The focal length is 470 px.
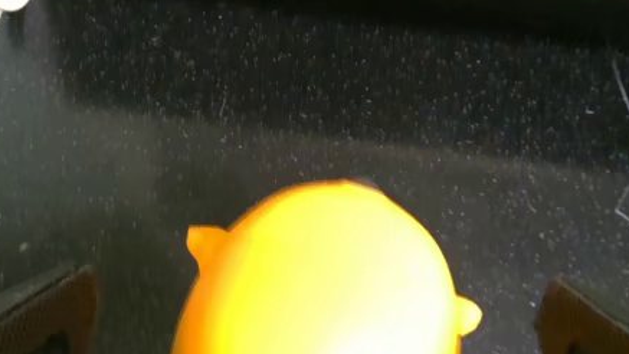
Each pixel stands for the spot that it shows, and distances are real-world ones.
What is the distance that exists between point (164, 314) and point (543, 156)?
208 mm

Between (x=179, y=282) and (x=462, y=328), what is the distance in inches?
5.10

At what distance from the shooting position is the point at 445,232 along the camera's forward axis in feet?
0.76

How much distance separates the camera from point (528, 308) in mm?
218

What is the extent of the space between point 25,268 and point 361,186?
169mm

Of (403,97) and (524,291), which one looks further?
(403,97)

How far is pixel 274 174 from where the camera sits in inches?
9.60

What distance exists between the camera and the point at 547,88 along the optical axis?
273 millimetres

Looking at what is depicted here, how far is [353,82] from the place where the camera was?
0.889ft

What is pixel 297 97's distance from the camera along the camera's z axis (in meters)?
0.27

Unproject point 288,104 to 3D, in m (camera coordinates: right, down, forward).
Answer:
(-0.015, -0.041, 0.263)

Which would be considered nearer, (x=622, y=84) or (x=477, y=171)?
(x=477, y=171)

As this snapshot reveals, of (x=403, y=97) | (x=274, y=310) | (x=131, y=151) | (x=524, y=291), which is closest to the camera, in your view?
(x=274, y=310)

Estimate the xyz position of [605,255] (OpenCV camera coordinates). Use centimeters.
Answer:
(13.9, 3.7, 23.0)

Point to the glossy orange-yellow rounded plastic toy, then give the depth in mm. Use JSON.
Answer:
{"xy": [326, 320], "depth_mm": 81}

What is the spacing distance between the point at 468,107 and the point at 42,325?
0.24 metres

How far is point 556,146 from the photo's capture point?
0.26m

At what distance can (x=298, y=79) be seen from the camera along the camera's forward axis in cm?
27.1
